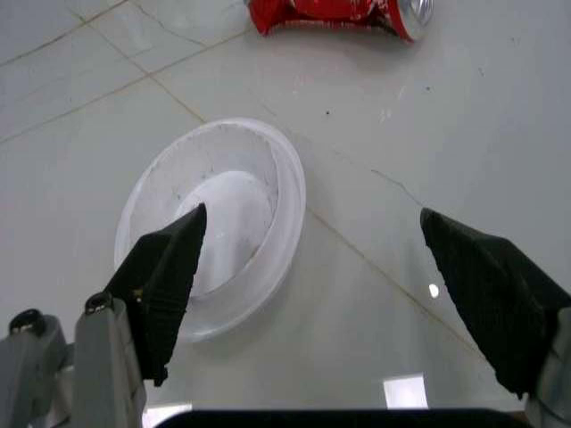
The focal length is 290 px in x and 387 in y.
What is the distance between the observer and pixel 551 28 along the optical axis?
7.00 inches

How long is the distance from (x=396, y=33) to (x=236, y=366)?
18.0 cm

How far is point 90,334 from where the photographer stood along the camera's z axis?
0.070 metres

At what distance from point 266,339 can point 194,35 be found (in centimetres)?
20.7

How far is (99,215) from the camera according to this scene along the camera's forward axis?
0.179 m

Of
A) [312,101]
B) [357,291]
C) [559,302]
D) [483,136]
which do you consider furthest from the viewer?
[312,101]

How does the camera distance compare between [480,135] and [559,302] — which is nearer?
[559,302]

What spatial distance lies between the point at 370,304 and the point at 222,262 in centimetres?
7.4

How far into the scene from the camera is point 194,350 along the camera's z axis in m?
0.132

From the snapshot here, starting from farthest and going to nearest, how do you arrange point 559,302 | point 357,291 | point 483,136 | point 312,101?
point 312,101 > point 483,136 > point 357,291 > point 559,302

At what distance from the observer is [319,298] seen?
0.133 metres

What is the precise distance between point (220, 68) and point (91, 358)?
0.188 meters

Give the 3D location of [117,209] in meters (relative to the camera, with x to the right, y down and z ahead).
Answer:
(-0.103, -0.002, 0.178)

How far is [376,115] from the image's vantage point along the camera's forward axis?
17.3cm

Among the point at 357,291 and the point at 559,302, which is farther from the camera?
the point at 357,291

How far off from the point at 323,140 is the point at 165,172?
0.094 metres

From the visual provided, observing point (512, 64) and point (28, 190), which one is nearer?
point (512, 64)

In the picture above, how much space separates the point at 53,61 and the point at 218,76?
0.180 m

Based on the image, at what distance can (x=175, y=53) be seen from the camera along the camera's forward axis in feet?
0.785

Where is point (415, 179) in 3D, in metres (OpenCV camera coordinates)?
(0.069, -0.013, 0.150)

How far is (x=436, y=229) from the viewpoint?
11.6 centimetres

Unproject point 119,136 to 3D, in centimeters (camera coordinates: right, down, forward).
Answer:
(-11.7, -4.2, 20.7)

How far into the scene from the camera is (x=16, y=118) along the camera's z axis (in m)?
0.241
